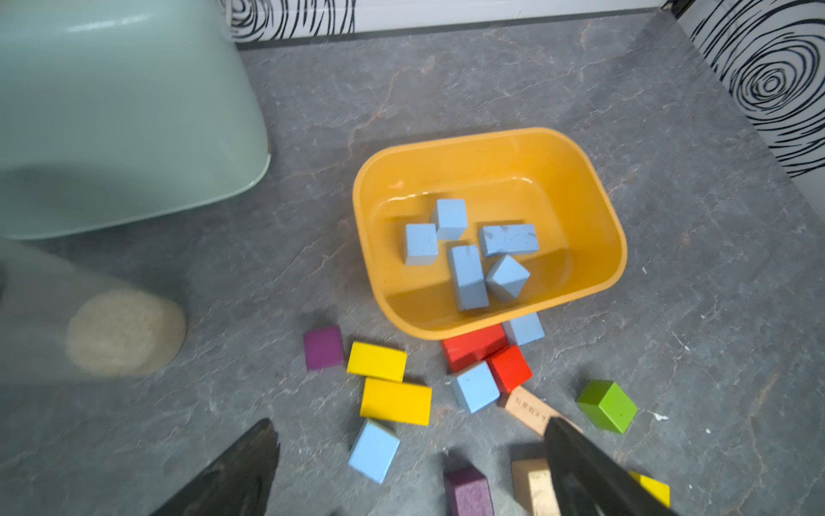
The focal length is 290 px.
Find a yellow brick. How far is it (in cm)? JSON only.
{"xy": [393, 402], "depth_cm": 24.7}
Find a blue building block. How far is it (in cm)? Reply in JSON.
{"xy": [371, 457], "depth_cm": 21.8}
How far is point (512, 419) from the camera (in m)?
0.27
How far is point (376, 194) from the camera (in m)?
0.29
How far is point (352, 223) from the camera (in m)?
0.30
